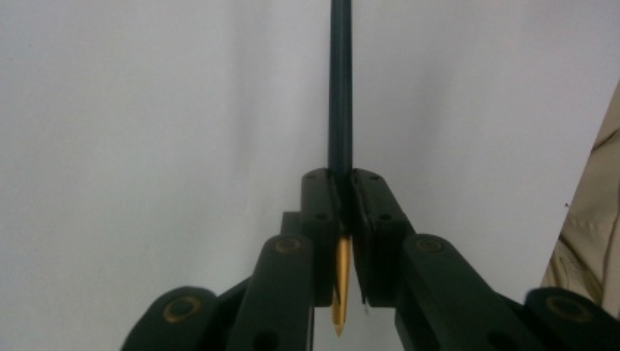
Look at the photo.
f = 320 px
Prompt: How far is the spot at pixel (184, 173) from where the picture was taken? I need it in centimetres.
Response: It's roughly 14.4 cm from the lens.

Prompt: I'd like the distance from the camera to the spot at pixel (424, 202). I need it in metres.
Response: 0.162 m.

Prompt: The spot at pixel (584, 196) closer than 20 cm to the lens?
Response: Nope.

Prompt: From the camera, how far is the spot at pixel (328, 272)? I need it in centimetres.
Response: 7.5 cm.

